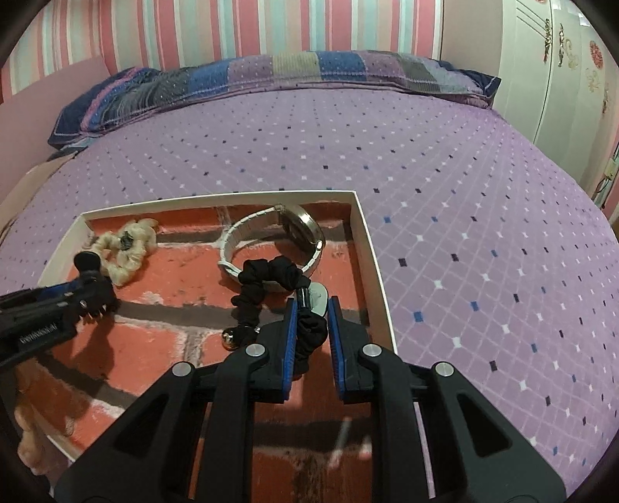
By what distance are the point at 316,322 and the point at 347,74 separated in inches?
33.97

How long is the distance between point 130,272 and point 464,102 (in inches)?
45.10

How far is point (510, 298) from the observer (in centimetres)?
15.0

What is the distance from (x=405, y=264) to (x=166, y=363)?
0.195 meters

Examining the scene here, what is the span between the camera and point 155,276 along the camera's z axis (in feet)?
0.582

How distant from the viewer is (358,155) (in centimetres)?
31.2

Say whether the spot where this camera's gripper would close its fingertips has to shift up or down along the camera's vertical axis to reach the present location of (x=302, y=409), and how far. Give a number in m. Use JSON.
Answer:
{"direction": "down", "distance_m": 0.057}

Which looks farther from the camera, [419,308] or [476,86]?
[476,86]

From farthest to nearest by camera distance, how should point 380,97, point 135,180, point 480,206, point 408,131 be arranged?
point 380,97
point 408,131
point 135,180
point 480,206

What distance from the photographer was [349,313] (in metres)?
0.157

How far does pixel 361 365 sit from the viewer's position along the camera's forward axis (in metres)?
0.070

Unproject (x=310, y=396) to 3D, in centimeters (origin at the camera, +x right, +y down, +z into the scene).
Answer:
(0.1, 8.7, 11.9)

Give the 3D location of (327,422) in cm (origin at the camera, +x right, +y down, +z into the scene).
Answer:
(1.0, 9.9, 10.8)

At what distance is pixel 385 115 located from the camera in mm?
470

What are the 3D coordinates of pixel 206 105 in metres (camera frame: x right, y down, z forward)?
(-0.336, -0.463, 0.636)

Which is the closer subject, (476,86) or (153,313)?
(153,313)

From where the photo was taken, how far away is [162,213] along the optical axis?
206 millimetres

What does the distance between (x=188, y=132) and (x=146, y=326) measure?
441 millimetres

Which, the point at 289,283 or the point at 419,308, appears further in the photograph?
the point at 419,308

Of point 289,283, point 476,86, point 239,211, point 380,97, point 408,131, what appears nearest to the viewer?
point 289,283

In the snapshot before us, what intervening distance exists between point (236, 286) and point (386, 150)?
28.6 cm

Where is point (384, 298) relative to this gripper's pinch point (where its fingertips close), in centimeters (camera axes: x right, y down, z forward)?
(4.1, -0.8, -0.2)

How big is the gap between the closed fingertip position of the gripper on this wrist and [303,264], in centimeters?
6.1

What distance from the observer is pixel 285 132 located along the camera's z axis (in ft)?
1.241

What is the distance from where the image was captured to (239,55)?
104.8 cm

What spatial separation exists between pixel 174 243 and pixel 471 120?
2.600 ft

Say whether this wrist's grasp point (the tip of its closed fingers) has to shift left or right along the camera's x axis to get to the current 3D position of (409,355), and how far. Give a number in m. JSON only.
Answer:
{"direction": "right", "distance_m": 0.064}
